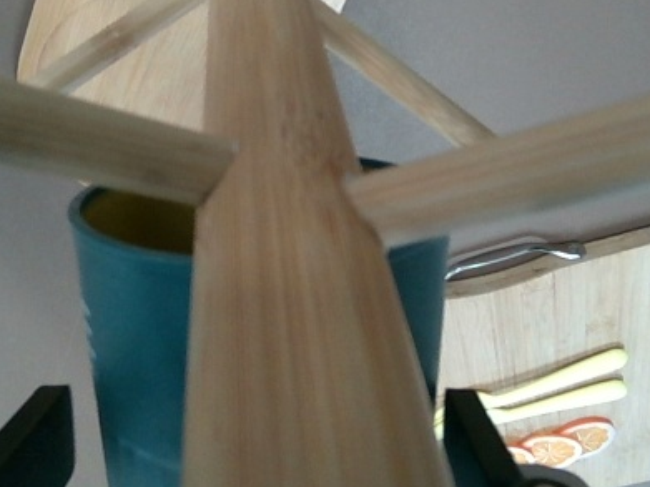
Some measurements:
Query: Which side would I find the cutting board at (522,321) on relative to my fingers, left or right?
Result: right
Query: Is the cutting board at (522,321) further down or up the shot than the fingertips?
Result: up
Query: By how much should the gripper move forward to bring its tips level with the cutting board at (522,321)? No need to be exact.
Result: 11 inches
